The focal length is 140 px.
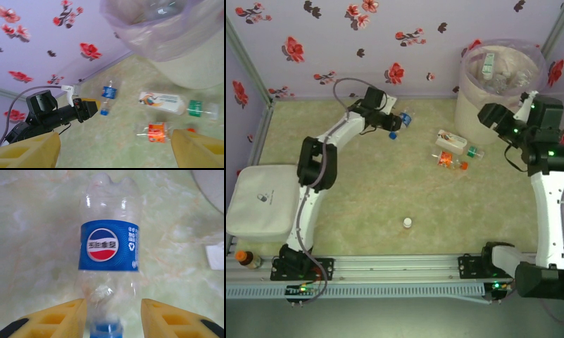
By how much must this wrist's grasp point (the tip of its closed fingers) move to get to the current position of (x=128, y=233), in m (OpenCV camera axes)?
(0.013, -0.047, 0.020)

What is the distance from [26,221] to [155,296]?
0.178 metres

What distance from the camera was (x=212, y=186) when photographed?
0.757ft

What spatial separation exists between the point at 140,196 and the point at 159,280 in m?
0.126

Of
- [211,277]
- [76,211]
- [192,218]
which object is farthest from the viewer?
[192,218]

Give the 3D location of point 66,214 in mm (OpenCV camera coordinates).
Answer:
(-57, -48, 169)

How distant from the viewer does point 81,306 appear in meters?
0.082

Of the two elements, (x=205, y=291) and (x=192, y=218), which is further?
(x=192, y=218)

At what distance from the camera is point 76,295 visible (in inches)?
5.87

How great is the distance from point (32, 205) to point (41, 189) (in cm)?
2.6

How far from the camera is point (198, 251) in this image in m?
0.210

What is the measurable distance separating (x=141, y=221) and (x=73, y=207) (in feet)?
0.307

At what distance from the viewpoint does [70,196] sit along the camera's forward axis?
0.177 meters

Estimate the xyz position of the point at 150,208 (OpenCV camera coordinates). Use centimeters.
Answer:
(5.8, -6.9, 20.7)

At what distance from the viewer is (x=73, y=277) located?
153 mm

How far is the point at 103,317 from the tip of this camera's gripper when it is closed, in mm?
57

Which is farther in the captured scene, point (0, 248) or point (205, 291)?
point (205, 291)

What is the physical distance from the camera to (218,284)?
0.204 metres

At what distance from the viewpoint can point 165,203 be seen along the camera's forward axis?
21.7 centimetres

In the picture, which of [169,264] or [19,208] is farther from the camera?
[169,264]

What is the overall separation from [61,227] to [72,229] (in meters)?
0.014

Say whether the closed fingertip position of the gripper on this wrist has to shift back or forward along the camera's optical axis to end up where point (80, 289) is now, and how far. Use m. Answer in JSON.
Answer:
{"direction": "forward", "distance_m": 0.056}

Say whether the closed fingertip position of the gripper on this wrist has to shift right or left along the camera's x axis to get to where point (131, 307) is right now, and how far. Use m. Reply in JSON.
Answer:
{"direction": "right", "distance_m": 0.022}

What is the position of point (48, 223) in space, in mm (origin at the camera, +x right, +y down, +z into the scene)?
(-75, -36, 161)

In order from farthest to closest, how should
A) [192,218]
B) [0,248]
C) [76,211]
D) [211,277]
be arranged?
1. [192,218]
2. [211,277]
3. [76,211]
4. [0,248]

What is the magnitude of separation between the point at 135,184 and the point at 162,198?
4.8 cm

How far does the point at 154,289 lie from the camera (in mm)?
175
